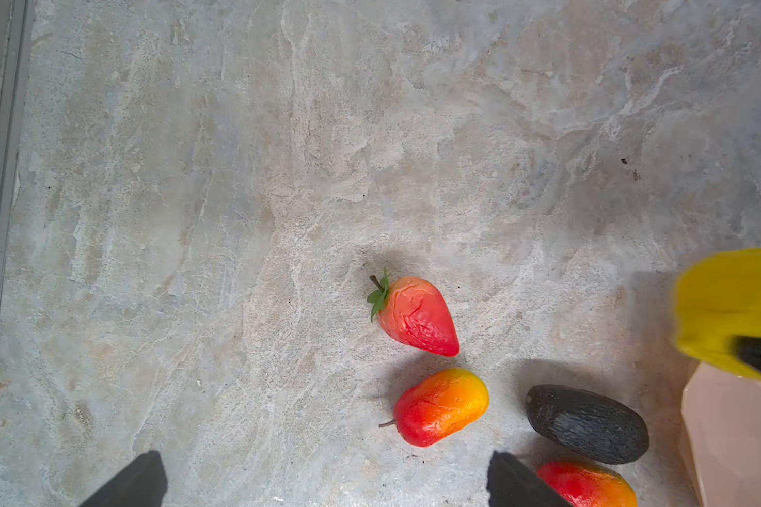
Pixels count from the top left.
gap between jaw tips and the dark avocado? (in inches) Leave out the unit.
10.9
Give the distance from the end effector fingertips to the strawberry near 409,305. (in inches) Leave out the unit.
7.2
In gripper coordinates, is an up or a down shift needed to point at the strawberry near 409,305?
down
